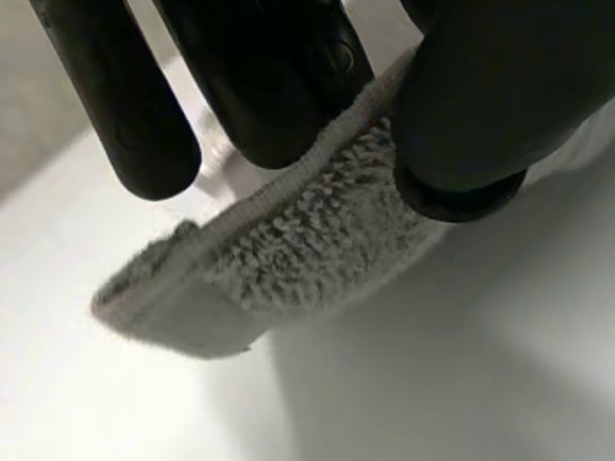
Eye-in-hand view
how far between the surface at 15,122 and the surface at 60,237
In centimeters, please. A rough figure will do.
21 centimeters.
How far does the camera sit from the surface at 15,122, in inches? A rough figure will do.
26 inches.
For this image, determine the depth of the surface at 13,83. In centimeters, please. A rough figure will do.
65 centimeters.
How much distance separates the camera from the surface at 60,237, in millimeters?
517 millimeters.
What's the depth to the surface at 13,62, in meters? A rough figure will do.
0.65 meters.
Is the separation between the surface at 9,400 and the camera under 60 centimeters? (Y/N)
Y.
